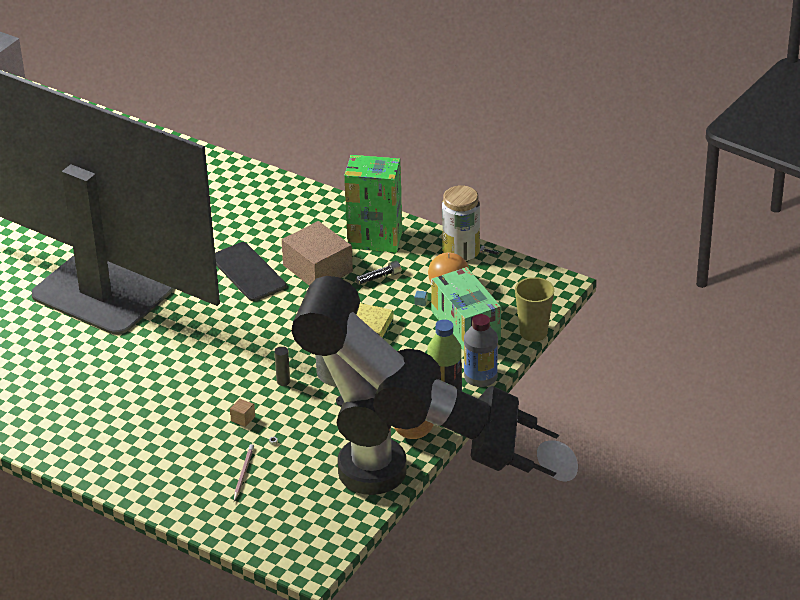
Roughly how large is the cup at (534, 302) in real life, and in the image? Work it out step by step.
Actual size ≈ 11.2 cm
Edge pixels: (534, 277), (534, 341)
Apparent size = 341 - 277 = 64 px
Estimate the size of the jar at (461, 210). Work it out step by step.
Actual size ≈ 12.8 cm
Edge pixels: (461, 186), (461, 255)
Apparent size = 255 - 186 = 69 px
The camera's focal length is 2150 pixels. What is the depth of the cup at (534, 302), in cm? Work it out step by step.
Distance from the camera = focal length × actual size / apparent size = 2150 × 11.2 / 64 = 376.2 cm
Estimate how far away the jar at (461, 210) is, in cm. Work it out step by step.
Distance from the camera = focal length × actual size / apparent size = 2150 × 12.8 / 69 = 398.8 cm
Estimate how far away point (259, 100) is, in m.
6.03
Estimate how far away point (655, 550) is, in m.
4.64
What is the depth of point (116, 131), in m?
3.62
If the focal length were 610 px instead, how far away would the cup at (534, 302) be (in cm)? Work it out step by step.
Distance from the camera = focal length × actual size / apparent size = 610 × 11.2 / 64 = 106.8 cm
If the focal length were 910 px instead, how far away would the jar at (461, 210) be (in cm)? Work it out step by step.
Distance from the camera = focal length × actual size / apparent size = 910 × 12.8 / 69 = 168.8 cm
